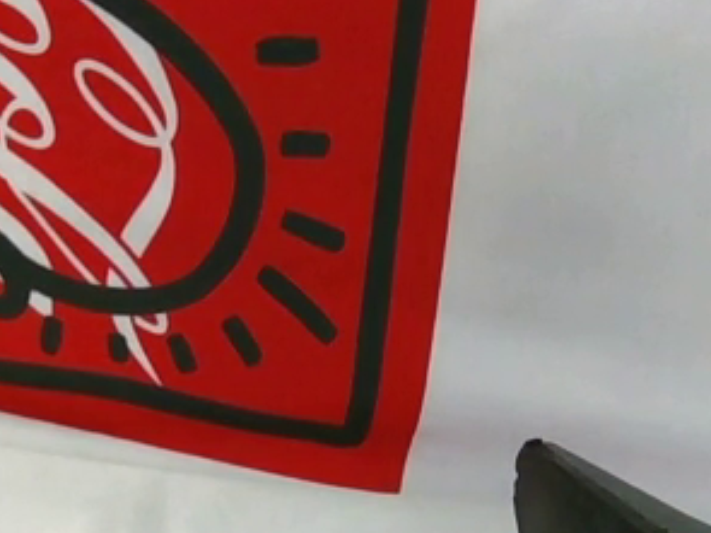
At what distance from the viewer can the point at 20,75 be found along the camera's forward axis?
24.1 centimetres

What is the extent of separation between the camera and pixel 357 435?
24.5 centimetres

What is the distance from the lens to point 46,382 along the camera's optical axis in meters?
0.261

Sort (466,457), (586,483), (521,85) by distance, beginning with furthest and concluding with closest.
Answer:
(466,457), (521,85), (586,483)

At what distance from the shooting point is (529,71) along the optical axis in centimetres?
21.6

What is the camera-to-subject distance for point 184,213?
24.1 centimetres

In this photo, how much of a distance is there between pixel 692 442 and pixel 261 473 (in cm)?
10.8

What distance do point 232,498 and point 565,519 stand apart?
148 millimetres

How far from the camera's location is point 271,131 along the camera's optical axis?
9.10 inches

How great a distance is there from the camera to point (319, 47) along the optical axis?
224 mm

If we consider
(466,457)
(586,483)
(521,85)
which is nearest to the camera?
(586,483)

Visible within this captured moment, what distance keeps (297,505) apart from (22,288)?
0.317 ft

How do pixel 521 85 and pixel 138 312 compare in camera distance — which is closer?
pixel 521 85

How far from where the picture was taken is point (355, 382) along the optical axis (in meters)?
0.242

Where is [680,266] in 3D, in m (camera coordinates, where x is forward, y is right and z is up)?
(0.219, 0.071, 0.000)

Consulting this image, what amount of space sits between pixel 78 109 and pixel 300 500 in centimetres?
11.8

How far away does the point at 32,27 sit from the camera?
9.33 inches

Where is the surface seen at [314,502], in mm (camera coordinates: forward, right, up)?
(252, -11, -64)

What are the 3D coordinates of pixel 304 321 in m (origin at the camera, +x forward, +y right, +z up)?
(0.241, -0.013, -0.014)

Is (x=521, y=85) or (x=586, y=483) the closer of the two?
(x=586, y=483)

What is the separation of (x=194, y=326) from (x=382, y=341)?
0.164 ft

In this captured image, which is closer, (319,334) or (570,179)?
(570,179)

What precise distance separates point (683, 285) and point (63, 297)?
0.156 m
